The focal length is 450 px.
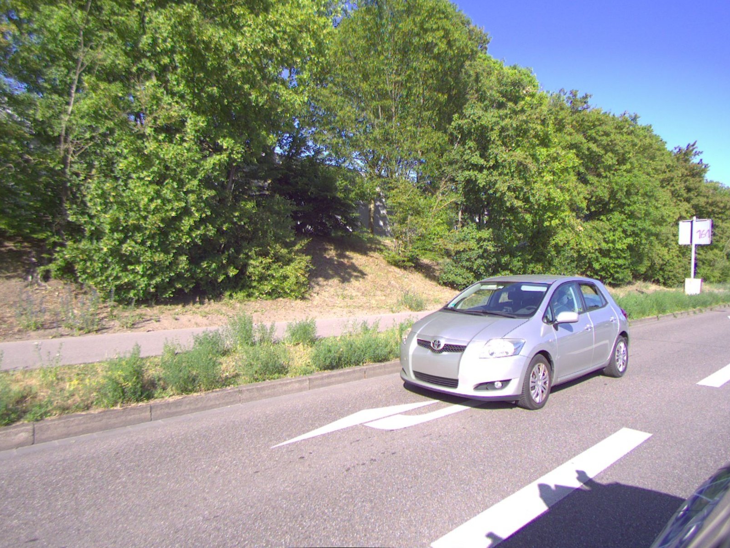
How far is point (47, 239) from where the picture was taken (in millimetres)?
8523

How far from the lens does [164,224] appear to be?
29.8ft

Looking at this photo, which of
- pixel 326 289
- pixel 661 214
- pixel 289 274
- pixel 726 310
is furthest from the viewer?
pixel 661 214

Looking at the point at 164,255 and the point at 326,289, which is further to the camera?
the point at 326,289

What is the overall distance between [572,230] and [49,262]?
62.7ft

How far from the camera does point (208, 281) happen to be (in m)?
11.4

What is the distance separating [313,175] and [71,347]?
10092 mm

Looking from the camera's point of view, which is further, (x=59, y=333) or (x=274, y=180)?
(x=274, y=180)

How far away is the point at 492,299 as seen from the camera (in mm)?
7462

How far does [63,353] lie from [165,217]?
142 inches

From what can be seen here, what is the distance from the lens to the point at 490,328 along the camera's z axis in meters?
5.31

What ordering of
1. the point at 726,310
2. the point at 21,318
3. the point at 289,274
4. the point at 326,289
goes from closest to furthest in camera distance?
1. the point at 21,318
2. the point at 289,274
3. the point at 326,289
4. the point at 726,310

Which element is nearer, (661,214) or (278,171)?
(278,171)

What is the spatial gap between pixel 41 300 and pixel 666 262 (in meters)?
38.8

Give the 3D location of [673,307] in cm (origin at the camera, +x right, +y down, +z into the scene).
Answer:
(1163, 121, 1773)

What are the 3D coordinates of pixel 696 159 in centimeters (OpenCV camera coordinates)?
(2912, -972, 4127)

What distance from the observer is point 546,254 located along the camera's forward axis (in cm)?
2065

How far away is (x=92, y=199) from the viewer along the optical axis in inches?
342

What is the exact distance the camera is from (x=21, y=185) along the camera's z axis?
28.3ft

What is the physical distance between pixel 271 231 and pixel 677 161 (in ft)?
120

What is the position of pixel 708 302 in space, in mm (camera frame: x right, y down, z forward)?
(15375, 1243, 21078)

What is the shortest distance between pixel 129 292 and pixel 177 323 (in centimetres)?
124

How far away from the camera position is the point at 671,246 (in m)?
33.3
